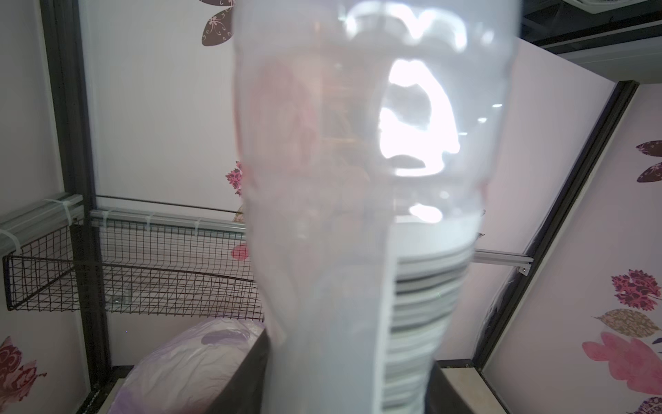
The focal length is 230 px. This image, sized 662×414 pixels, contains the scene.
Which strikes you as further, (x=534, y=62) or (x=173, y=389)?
(x=534, y=62)

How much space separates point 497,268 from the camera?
2.603 ft

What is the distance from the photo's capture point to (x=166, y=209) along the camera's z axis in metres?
0.50

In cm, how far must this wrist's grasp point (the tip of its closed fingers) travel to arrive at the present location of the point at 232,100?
48.1

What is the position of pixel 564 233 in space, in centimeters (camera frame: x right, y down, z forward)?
(70.2, 10.6, 70.4)

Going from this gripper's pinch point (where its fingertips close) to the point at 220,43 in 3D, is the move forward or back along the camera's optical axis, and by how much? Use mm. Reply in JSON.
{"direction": "forward", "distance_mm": 333}

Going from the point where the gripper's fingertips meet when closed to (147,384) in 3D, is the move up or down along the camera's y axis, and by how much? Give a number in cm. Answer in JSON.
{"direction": "down", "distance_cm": 22.5}

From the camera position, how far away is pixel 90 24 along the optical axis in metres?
0.38

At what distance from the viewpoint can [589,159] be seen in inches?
25.84

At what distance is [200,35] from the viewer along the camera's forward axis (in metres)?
0.42

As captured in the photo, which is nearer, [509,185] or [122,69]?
[122,69]

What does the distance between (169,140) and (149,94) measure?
80 millimetres

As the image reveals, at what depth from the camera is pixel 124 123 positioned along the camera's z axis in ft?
1.44

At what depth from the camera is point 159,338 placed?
1.993ft

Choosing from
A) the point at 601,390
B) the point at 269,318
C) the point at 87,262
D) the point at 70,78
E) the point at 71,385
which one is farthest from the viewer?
the point at 601,390

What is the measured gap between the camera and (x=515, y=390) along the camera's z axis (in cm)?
77.3

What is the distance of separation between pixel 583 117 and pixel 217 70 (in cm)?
92.5

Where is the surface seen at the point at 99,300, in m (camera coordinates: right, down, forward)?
(-0.538, 0.222, 0.528)

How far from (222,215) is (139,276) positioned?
9.39 inches

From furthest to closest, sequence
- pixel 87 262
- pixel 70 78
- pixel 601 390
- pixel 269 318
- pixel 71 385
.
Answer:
pixel 601 390 > pixel 71 385 > pixel 87 262 > pixel 70 78 > pixel 269 318

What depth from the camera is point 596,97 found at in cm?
61.6

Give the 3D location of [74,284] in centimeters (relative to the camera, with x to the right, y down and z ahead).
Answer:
(-54.6, 17.1, 48.4)

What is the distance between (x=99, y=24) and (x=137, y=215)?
318 mm

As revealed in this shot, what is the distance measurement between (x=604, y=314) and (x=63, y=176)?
1.25 m

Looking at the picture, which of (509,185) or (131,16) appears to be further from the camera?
(509,185)

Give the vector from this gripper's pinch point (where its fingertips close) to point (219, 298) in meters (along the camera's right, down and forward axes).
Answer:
(-0.305, 0.201, 0.518)

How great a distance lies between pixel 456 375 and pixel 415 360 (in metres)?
0.99
